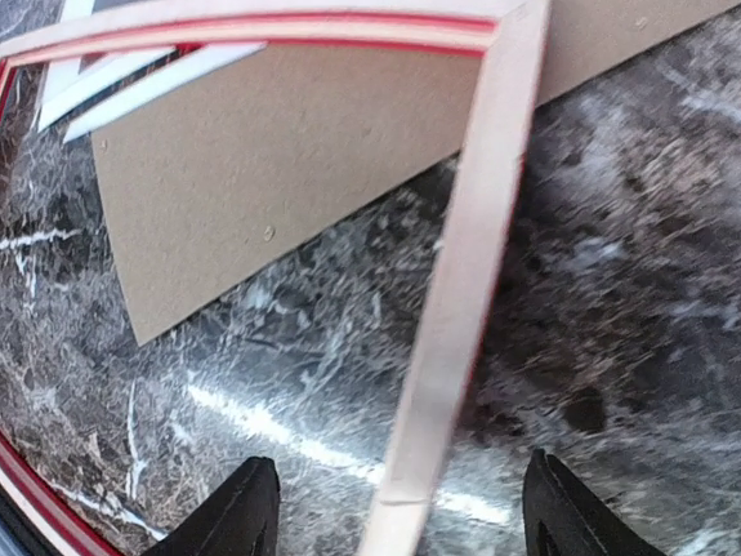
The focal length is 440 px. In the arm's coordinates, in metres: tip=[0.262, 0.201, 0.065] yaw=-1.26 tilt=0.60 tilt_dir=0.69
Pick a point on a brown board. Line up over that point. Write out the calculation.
Brown board: at (280, 142)
Where the gripper would land: (434, 431)
Gap right in the image ≈ -0.067 m
Gap up in the image ≈ 0.109 m
Image right, in the arm's axes = (cos(yaw), sin(yaw)) = (cos(-1.26), sin(-1.26)) = (0.306, -0.952)
Image up, in the arm's axes = (-sin(yaw), cos(yaw)) = (0.952, 0.306)
Move = gap right * image right + gap up * image up = -0.067 * (0.306, -0.952) + 0.109 * (0.952, 0.306) = (0.083, 0.097) m
Goal = tip + move = (0.262, 0.201) + (0.083, 0.097) = (0.345, 0.298) m
Distance to move = sqrt(0.083^2 + 0.097^2) = 0.128 m
Lined up before the move (within 0.02 m)? 0.128 >= 0.02, so no
